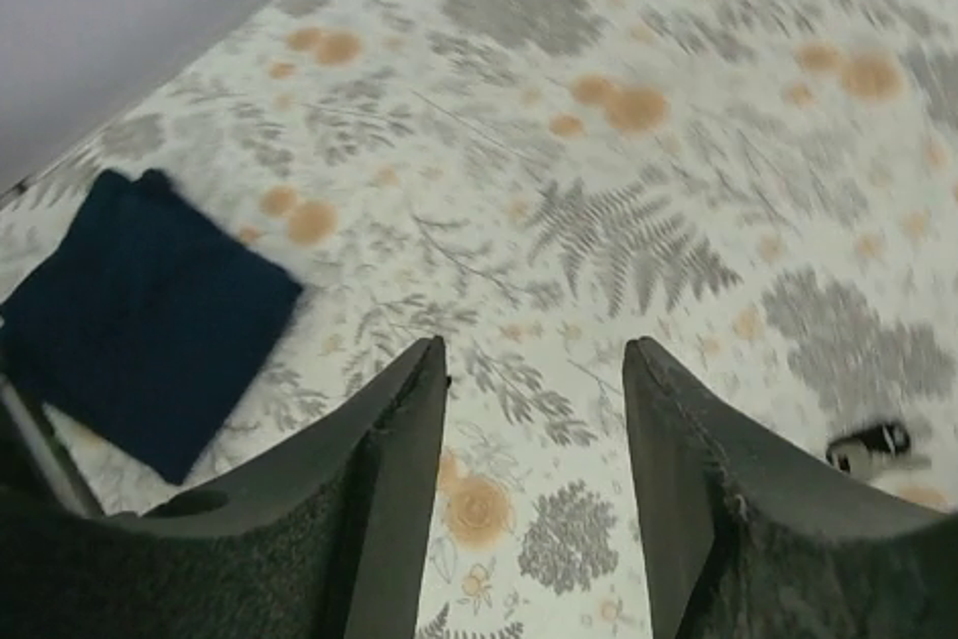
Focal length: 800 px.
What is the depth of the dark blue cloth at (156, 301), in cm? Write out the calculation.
Physical size: about 16.6 cm
Opposite edges: (75, 416), (213, 222)
Size in pixels = sqrt((213 - 75)^2 + (416 - 222)^2) = 238 px
Distance from the camera = focal length * physical size / size in pixels = 800 * 16.6 / 238 = 55.8 cm
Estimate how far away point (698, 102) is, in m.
0.600
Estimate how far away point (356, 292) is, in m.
0.575
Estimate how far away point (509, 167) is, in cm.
60.4
